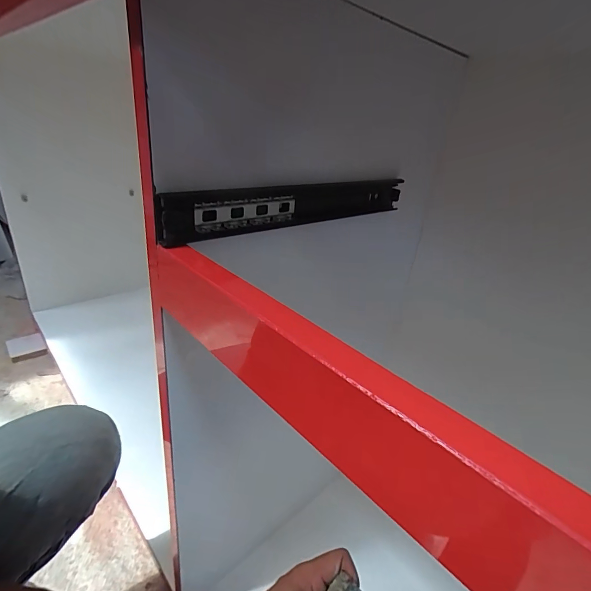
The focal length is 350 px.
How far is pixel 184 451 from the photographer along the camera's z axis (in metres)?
0.574

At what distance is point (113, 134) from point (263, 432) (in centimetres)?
77.9

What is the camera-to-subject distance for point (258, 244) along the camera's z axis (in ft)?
0.993

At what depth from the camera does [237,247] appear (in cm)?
29.0

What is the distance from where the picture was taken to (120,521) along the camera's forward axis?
26.12 inches

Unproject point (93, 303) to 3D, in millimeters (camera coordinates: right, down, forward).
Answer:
(-641, 24, 1123)

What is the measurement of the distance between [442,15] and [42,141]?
39.92 inches

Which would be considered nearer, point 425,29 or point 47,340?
point 425,29

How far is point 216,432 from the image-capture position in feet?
1.916

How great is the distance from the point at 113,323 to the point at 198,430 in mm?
594

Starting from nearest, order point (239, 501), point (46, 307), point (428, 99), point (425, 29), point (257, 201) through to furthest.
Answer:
point (257, 201) → point (425, 29) → point (428, 99) → point (239, 501) → point (46, 307)

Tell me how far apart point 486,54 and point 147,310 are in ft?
3.153

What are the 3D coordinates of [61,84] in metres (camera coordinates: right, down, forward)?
(-0.528, -0.475, 0.799)

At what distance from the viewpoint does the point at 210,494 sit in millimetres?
570

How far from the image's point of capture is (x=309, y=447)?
597 mm

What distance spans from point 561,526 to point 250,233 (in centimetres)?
25.1

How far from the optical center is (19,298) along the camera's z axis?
124.9cm

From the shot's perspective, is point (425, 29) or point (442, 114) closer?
point (425, 29)

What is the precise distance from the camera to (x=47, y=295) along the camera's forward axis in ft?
3.665

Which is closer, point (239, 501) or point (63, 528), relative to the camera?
point (63, 528)

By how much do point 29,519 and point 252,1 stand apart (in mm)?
499

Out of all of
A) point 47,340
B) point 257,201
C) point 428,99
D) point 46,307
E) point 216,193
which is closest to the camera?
point 216,193

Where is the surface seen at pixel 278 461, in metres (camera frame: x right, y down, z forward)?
(-0.028, 0.277, 0.591)
